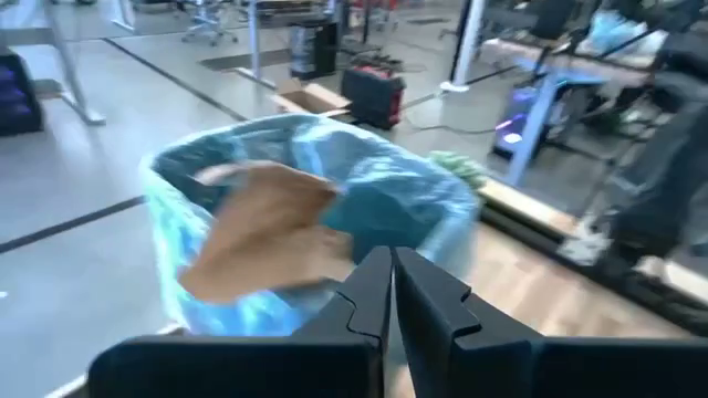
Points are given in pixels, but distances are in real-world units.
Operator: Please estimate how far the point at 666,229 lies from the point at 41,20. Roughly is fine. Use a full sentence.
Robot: Measured in 3D, the distance from the point at 666,229 to the point at 41,20 is 3.4 m.
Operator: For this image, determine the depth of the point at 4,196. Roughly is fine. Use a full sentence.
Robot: Along the camera's viewing axis, the point at 4,196 is 1.8 m out.
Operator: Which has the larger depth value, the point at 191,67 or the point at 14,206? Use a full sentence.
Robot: Between the point at 191,67 and the point at 14,206, the greater distance from the camera belongs to the point at 191,67.
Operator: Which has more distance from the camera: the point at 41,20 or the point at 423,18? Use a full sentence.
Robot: Between the point at 41,20 and the point at 423,18, the one that lies farther from the camera is the point at 423,18.
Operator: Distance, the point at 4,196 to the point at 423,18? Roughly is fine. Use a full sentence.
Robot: The point at 4,196 and the point at 423,18 sit about 5.5 m from each other.
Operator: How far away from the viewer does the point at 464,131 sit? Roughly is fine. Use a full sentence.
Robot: The camera sees the point at 464,131 at a depth of 2.9 m.
